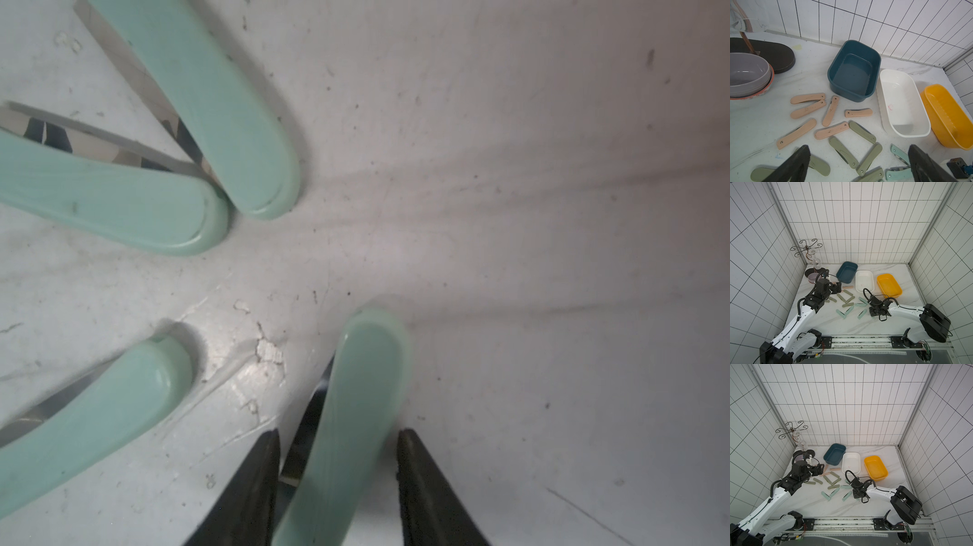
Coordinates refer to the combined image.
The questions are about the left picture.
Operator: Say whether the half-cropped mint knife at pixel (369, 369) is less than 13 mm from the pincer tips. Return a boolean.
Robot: False
